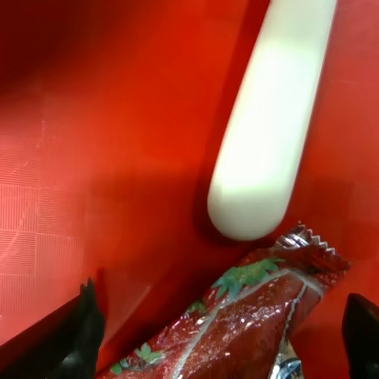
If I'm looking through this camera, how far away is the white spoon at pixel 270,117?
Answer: 8.5 centimetres.
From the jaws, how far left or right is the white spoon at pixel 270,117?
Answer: Right 1.3 centimetres.
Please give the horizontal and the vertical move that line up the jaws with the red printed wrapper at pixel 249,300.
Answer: Right 0.8 centimetres and up 0.7 centimetres.
